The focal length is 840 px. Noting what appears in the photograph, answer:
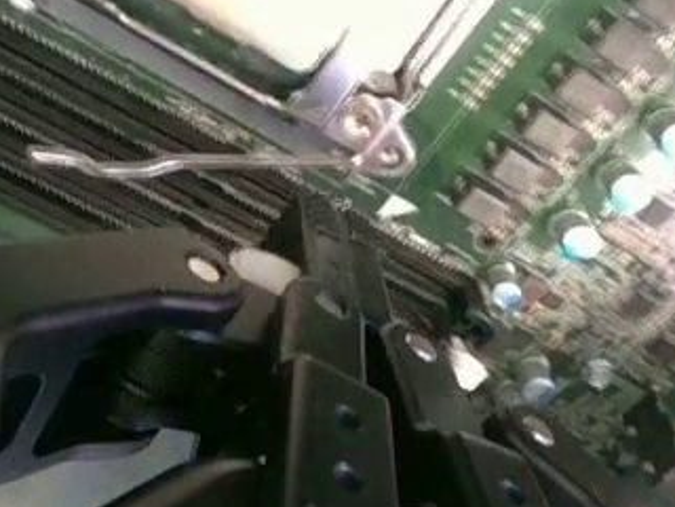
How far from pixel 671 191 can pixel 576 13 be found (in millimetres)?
49

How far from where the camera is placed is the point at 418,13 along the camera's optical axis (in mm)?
160

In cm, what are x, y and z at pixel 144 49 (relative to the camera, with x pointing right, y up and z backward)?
(-3.8, 4.0, -16.2)

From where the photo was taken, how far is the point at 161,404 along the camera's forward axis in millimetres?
106

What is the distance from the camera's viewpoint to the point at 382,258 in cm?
19.0

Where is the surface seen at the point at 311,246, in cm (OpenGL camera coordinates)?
(-0.5, 0.1, -13.8)

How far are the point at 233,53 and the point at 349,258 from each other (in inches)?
1.94

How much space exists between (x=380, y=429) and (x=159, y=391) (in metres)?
0.030

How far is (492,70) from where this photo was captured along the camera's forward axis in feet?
0.566

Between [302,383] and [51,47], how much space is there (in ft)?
0.336

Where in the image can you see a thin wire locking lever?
(146, 170)

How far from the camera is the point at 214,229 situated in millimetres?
187

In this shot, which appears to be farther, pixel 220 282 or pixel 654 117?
pixel 654 117

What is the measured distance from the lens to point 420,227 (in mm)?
193

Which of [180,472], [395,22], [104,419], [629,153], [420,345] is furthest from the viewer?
[629,153]

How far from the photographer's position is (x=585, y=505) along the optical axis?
107 mm

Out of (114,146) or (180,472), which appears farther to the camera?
(114,146)

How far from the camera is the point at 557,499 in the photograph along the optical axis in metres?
0.108
